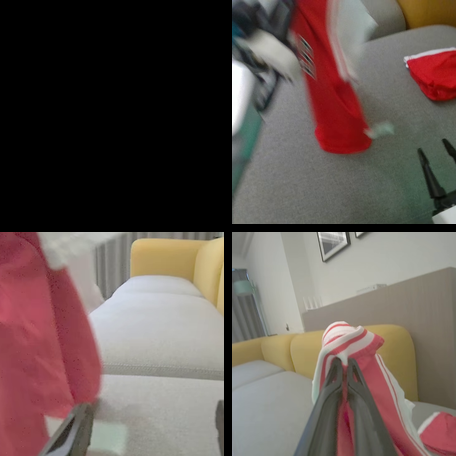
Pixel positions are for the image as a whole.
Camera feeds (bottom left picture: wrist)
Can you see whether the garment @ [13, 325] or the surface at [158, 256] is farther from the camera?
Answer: Comparing the surface at [158, 256] and the garment @ [13, 325], the more distant object is the surface at [158, 256].
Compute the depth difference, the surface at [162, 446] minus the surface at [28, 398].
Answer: From the viewpoint, the surface at [162, 446] is farther than the surface at [28, 398] by approximately 7.2 cm.
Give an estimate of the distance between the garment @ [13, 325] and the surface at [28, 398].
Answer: The surface at [28, 398] lies at a distance from the garment @ [13, 325] of about 5.4 cm.
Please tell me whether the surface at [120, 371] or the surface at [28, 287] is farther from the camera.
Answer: Comparing the surface at [28, 287] and the surface at [120, 371], the more distant object is the surface at [120, 371].
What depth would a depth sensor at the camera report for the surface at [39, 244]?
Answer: The surface at [39, 244] sits 23.6 cm from the camera.
